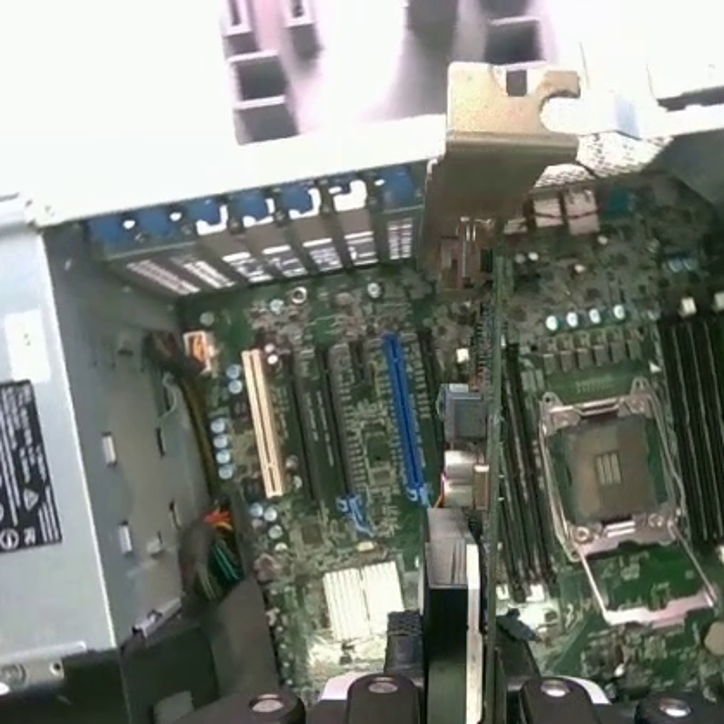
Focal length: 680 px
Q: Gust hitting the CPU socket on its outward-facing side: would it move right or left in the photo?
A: left
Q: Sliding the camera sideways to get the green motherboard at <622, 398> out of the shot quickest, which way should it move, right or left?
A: left
